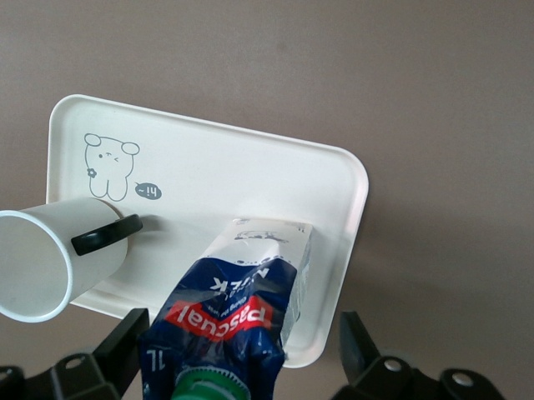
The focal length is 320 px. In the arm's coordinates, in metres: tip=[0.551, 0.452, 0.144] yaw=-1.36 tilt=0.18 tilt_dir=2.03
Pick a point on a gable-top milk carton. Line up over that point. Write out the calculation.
Gable-top milk carton: pixel (241, 312)
Going straight down, the gripper lands at: (247, 318)
Error right in the picture ≈ 0.002 m
Error up in the picture ≈ 0.013 m
Picture right, in the arm's axes = (cos(yaw), sin(yaw)) = (cos(-1.36), sin(-1.36)) = (0.209, -0.978)
Picture up, in the arm's axes = (-sin(yaw), cos(yaw)) = (0.978, 0.209)
Move = error right * picture right + error up * picture up = 0.002 * (0.209, -0.978) + 0.013 * (0.978, 0.209) = (0.013, 0.001) m
Target = tip + move = (0.551, 0.452) + (0.013, 0.001) = (0.564, 0.453) m
Distance to move = sqrt(0.013^2 + 0.001^2) = 0.013 m
Lined up to begin with (within 0.02 m)? 0.013 < 0.02, so yes
